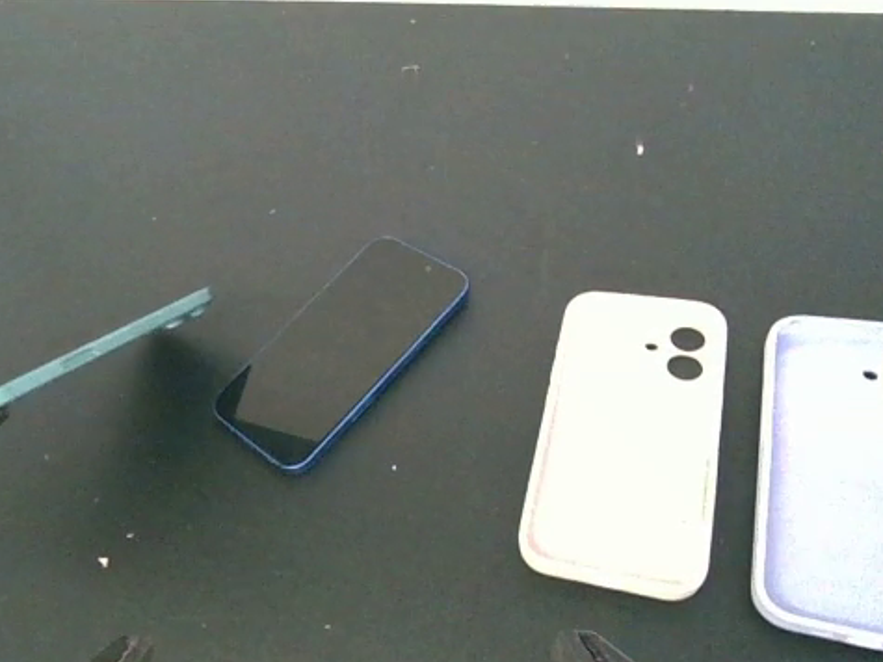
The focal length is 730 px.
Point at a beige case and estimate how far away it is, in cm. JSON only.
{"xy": [625, 467], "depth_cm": 32.9}
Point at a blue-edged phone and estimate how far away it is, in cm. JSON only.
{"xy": [361, 331], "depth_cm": 39.5}
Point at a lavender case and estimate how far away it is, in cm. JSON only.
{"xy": [844, 573], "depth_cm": 28.5}
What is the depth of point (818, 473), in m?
0.308
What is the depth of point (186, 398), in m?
0.408
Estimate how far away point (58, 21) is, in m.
0.671
